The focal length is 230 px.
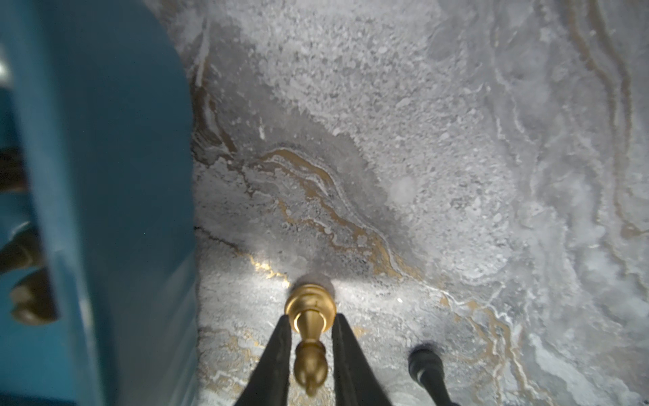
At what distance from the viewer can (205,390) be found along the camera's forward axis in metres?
0.13

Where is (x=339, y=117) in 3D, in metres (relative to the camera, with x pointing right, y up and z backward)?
(0.011, 0.032, -0.095)

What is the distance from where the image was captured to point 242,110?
0.09 metres

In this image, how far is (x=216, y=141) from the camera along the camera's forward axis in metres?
0.10

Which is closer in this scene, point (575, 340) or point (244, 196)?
point (244, 196)

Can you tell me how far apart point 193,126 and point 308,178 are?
52 millimetres

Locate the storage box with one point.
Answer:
[105, 175]

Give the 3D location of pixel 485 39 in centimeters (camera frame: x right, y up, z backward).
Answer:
(6.7, 5.8, -8.9)

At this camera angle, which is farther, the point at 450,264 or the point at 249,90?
the point at 450,264

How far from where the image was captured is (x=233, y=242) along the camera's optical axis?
10.8 cm

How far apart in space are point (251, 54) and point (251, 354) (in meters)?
0.14

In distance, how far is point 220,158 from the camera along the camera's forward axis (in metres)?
0.10

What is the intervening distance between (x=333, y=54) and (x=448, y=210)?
0.08 metres

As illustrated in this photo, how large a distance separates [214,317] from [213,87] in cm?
10.4

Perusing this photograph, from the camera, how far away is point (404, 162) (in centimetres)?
10.0

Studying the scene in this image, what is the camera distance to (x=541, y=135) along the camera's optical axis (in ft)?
0.32

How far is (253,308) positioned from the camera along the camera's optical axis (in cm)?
11.7
